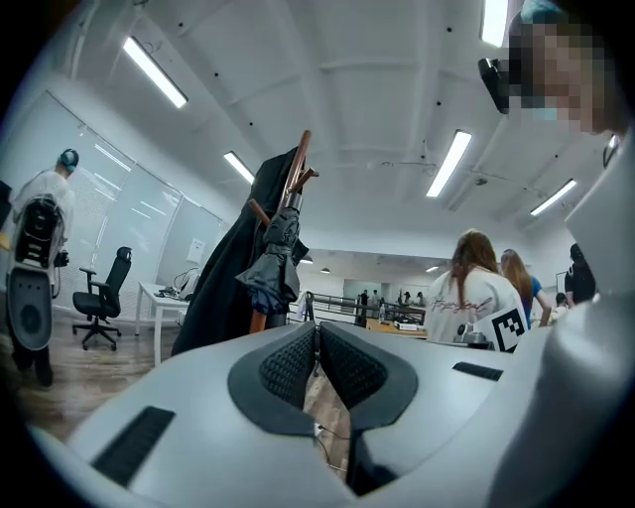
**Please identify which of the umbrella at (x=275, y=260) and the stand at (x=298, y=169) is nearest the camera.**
umbrella

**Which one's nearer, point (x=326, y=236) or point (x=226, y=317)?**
point (x=226, y=317)

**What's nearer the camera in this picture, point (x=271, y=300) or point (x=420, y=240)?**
point (x=271, y=300)

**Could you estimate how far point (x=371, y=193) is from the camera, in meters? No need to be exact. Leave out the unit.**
3.7

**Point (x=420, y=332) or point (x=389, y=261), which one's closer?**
point (x=420, y=332)

